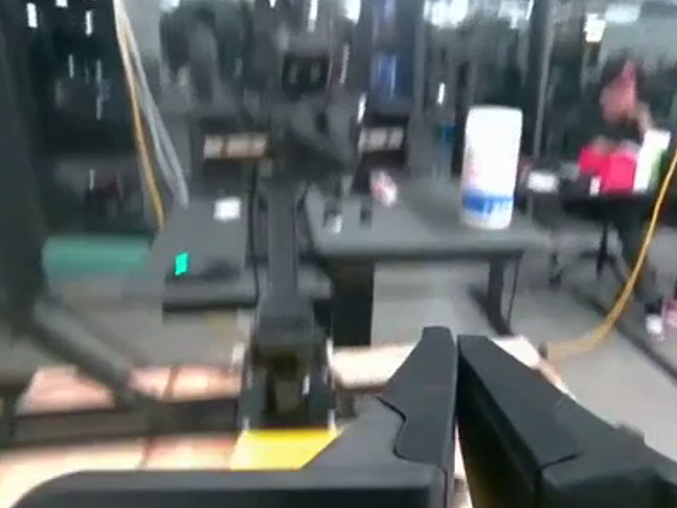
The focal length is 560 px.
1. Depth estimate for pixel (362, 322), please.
That's 43 in.
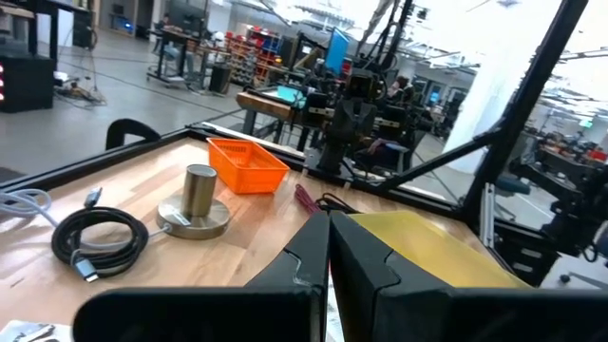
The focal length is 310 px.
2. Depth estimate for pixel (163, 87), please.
That's 206 in.
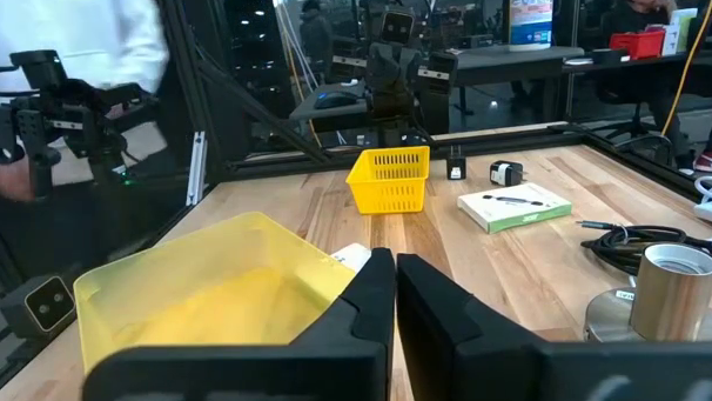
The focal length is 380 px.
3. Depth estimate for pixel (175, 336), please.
That's 15 in.
